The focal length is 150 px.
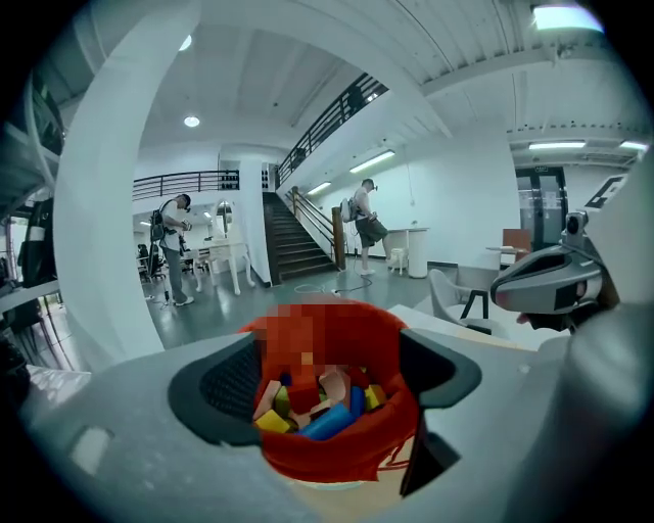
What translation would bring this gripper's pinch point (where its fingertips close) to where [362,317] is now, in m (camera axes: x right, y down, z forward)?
(0.032, 0.022, 0.075)

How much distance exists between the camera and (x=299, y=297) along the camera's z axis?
1911 millimetres

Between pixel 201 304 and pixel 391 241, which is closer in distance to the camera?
pixel 201 304

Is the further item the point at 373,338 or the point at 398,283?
the point at 398,283

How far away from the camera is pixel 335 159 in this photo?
323.5 centimetres

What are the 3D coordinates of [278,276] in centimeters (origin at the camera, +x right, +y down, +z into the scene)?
(-85.6, 31.2, 245.3)

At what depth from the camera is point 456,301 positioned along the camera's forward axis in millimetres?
864

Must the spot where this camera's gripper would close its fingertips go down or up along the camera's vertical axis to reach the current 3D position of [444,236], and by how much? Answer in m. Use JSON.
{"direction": "up", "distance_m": 0.457}

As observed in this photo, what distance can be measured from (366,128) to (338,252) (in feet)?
7.731

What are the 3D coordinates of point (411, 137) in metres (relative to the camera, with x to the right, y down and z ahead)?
(1.648, -2.456, 2.459)

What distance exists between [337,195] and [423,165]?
2.764m

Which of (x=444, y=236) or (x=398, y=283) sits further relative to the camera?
(x=444, y=236)

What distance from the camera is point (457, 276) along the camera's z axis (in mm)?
2204

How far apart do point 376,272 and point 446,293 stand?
1962mm

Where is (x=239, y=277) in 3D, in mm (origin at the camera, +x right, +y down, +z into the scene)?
(-1997, 439, 3092)

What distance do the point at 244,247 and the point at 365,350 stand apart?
8.477ft

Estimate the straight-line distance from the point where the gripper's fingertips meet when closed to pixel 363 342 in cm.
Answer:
9.6

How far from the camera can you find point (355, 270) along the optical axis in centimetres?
305.9

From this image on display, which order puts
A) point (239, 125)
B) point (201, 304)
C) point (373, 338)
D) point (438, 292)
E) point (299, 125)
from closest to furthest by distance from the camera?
point (373, 338)
point (438, 292)
point (201, 304)
point (239, 125)
point (299, 125)

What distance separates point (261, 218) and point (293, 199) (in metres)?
2.660

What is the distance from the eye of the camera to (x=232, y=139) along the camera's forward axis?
176.98 inches

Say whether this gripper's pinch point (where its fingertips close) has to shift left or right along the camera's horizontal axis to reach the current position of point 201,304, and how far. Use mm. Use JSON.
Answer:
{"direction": "left", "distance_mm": 1863}

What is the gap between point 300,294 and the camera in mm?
2017

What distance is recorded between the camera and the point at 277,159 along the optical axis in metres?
6.384

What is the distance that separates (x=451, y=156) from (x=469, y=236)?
1503mm

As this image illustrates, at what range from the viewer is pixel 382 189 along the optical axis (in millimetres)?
3477

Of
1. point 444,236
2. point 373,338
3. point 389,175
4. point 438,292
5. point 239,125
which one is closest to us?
point 373,338
